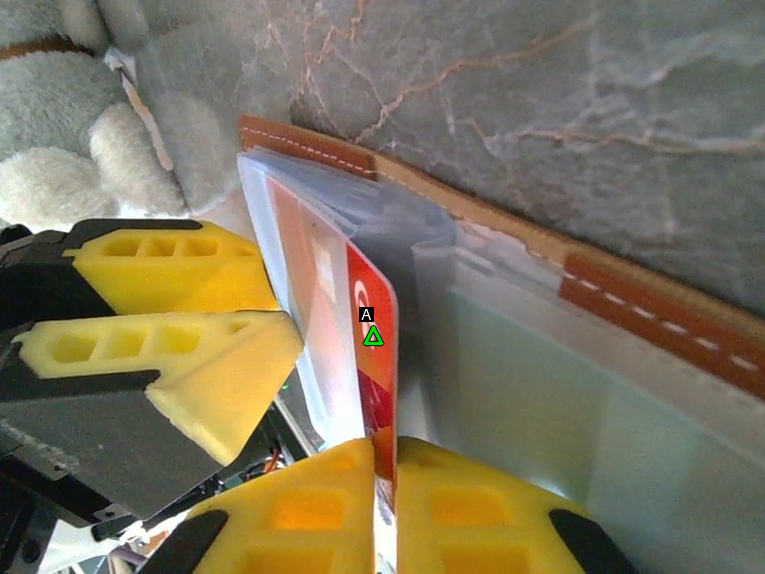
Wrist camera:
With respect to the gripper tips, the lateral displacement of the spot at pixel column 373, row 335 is 0.003 m left.
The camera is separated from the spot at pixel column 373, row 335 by 0.076 m.
